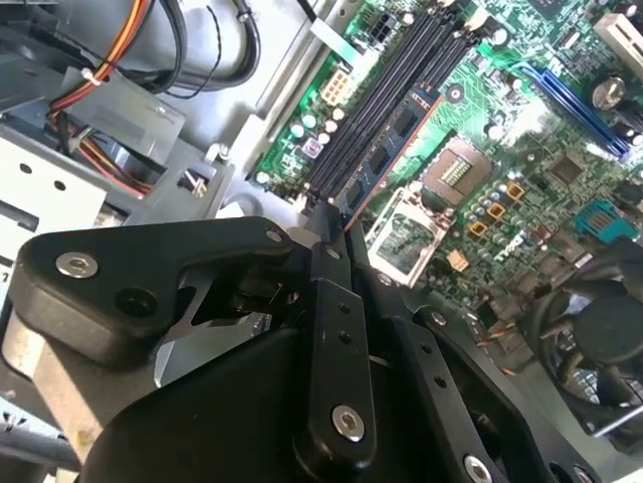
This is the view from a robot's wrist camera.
(1) Is the gap between the camera and the spot at (139, 140) smaller than 51cm? Reply YES or NO.
Solution: YES.
(2) Please report the distance between the lens and the spot at (525, 127). I need it in centimetres.
Solution: Approx. 26.8cm.
(3) Guess how far the spot at (54, 298) is from the lens. I need it in centimetres.
Solution: Approx. 6.2cm.
(4) The spot at (592, 115) or the spot at (555, 469), farther from camera?
Solution: The spot at (592, 115).
(5) Say whether the spot at (274, 427) is located less than 3cm from the camera that shot this. Reply YES or NO.
Solution: NO.
(6) How much distance lies between the spot at (555, 469) and the spot at (139, 140), point to point (centimetres)?
Solution: Approx. 22.8cm.
(7) The spot at (297, 207): less than 20cm from camera? Reply YES or NO.
Solution: NO.
(8) Estimate the real-world distance between the spot at (297, 207) and the spot at (525, 127). I need it in centimetres.
Solution: Approx. 16.5cm.
